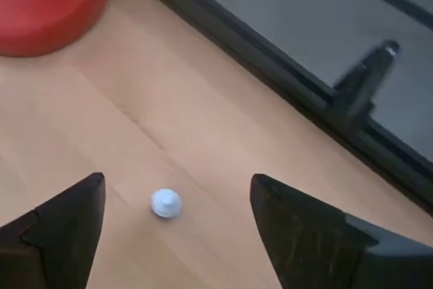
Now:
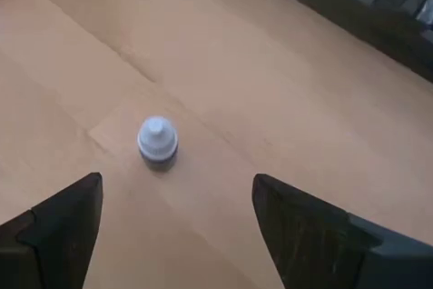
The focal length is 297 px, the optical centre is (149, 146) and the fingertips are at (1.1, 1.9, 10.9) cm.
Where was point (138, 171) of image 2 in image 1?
[148, 220]
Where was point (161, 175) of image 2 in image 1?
[166, 225]
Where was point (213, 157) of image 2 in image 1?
[206, 214]
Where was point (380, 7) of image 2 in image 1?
[331, 112]
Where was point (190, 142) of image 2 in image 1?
[189, 201]
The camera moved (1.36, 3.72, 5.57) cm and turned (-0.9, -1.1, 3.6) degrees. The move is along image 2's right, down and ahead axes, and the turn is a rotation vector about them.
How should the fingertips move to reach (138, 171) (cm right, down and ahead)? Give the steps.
In image 1: (148, 220)
Lens distortion: small
Without the rotation = (148, 220) rotated by (0.9, 1.1, -3.6) degrees = (158, 215)
Parallax in y = 215 - 171 = 44 px
Pixels from centre = 215 - 146 = 69 px
Depth = (focal length · move down - pixels from centre · move ahead) / parallax = (297 · 3.72 - 69 · 5.57) / 44 = (1104.84 - 384.33) / 44 = 720.51 / 44 = 16.4 cm
Right of the camera = (x - centre x) · depth / focal length = (138 - 149) · 16.4 / 297 = -0.6 cm
Down from the camera = (y - centre y) · depth / focal length = (171 - 146) · 16.4 / 297 = 1.4 cm
Offset = (right, down, depth) - fingertips = (-0.6, 1.4, 16.4) - (1.1, 1.9, 10.9) = (-1.7, -0.5, 5.5) cm
Between the fingers? no
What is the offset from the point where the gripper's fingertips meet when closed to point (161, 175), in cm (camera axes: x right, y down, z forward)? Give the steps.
In image 1: (166, 225)
Lens distortion: small
Without the rotation = (166, 225) rotated by (0.9, 1.1, -3.6) degrees = (176, 219)
Parallax in y = 219 - 175 = 44 px
Pixels from centre = 219 - 146 = 73 px
Depth = (focal length · move down - pixels from centre · move ahead) / parallax = (297 · 3.72 - 73 · 5.57) / 44 = (1104.84 - 406.61) / 44 = 698.23 / 44 = 15.9 cm
Right of the camera = (x - centre x) · depth / focal length = (161 - 149) · 15.9 / 297 = 0.6 cm
Down from the camera = (y - centre y) · depth / focal length = (175 - 146) · 15.9 / 297 = 1.6 cm
Offset = (right, down, depth) - fingertips = (0.6, 1.6, 15.9) - (1.1, 1.9, 10.9) = (-0.5, -0.3, 5.0) cm
Between the fingers? no
